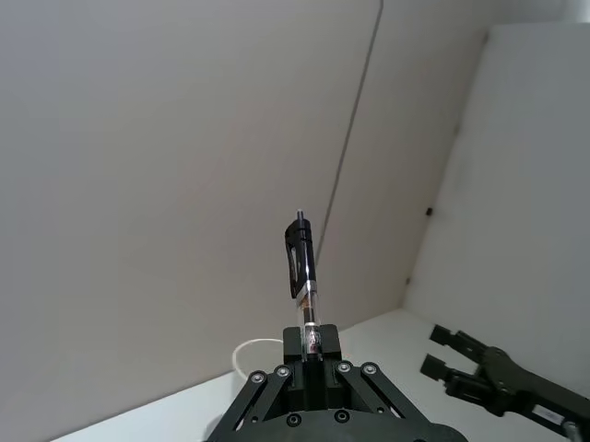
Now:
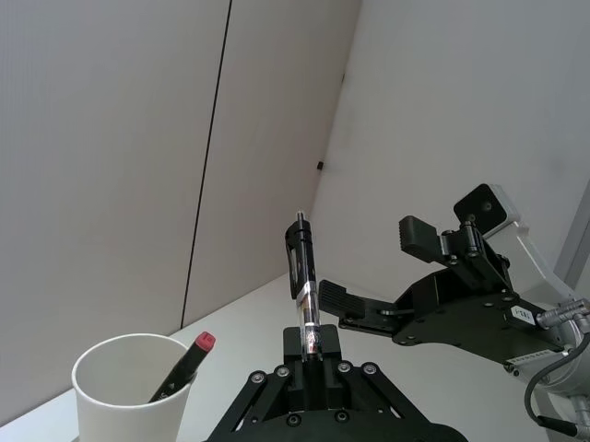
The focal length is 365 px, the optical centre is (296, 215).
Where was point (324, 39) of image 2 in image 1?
[441, 95]
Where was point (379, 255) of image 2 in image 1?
[487, 306]
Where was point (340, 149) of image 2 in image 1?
[451, 197]
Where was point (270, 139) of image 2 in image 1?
[385, 185]
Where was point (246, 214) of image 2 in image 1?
[358, 251]
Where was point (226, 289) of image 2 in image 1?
[333, 319]
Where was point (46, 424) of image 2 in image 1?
[195, 401]
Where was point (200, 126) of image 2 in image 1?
[329, 173]
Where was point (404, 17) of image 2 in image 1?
[524, 72]
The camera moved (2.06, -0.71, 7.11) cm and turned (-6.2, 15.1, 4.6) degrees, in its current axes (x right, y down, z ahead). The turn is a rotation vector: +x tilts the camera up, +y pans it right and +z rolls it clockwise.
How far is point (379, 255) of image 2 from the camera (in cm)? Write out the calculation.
Same point in image 1: (487, 306)
Lens distortion: small
With the camera's turn undone = (487, 306) rotated by (6.2, -15.1, -4.6) degrees = (379, 248)
Disparity in y = 248 − 255 = -7 px, too small to triangulate
Estimated depth ≈ 83.8 cm
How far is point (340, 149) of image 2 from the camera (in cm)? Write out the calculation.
Same point in image 1: (451, 197)
Lens distortion: small
With the camera's turn undone = (451, 197) rotated by (6.2, -15.1, -4.6) degrees = (345, 152)
Disparity in x = 345 − 340 = 5 px, too small to triangulate
Estimated depth ≈ 84.2 cm
